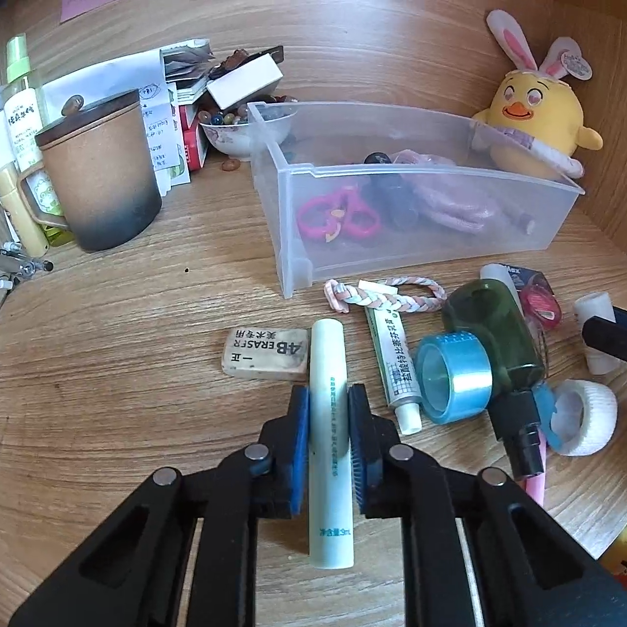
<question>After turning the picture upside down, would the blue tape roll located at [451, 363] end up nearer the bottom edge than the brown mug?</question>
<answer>No.</answer>
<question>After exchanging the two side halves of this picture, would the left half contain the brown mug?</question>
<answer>No.</answer>
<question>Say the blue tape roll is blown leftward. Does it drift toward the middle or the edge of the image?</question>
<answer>The middle.</answer>
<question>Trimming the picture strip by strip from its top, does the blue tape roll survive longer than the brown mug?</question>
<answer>Yes.</answer>
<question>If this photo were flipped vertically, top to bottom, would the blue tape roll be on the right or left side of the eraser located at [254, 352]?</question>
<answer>Right.</answer>
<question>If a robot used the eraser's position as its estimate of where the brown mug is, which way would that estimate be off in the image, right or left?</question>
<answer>Right.</answer>
